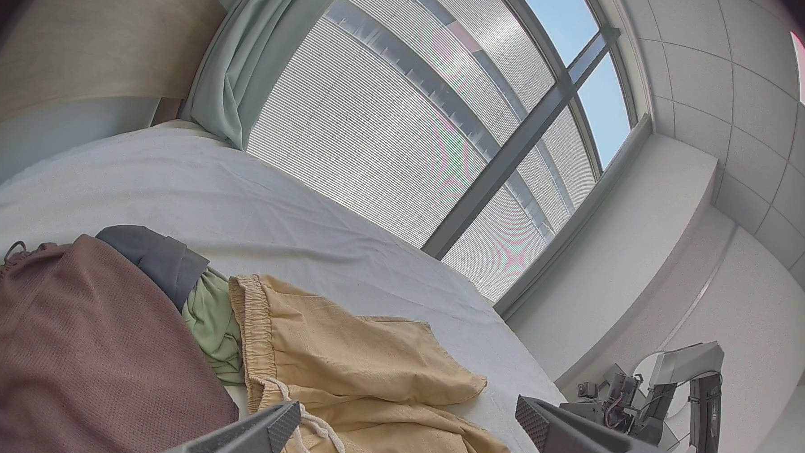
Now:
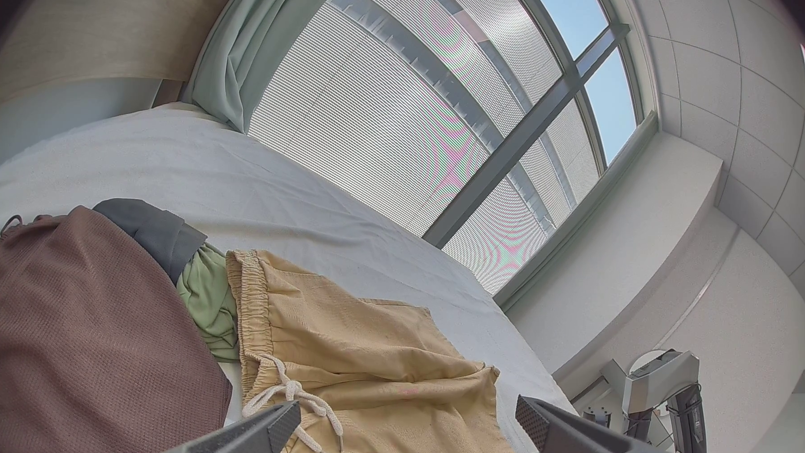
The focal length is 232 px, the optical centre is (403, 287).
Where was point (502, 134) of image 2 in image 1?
[498, 142]
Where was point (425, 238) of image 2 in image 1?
[425, 249]
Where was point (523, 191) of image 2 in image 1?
[520, 198]
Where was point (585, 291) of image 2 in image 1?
[585, 296]
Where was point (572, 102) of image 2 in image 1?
[566, 109]
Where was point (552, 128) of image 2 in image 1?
[547, 134]
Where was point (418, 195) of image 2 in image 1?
[416, 206]
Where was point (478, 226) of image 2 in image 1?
[477, 235]
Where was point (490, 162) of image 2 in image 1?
[488, 170]
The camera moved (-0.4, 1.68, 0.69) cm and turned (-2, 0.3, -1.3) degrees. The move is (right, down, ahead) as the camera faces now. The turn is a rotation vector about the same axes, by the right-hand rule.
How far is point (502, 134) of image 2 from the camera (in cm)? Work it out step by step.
In image 1: (498, 142)
Lens distortion: too large to triangulate
Estimated depth ≈ 126.4 cm
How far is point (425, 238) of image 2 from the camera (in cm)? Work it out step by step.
In image 1: (425, 249)
Lens distortion: small
With the camera's turn undone = (425, 249) rotated by (2, -0.3, 1.3) degrees = (425, 241)
Parallax in y = 241 - 238 = 3 px, too small to triangulate
Estimated depth ≈ 158.5 cm
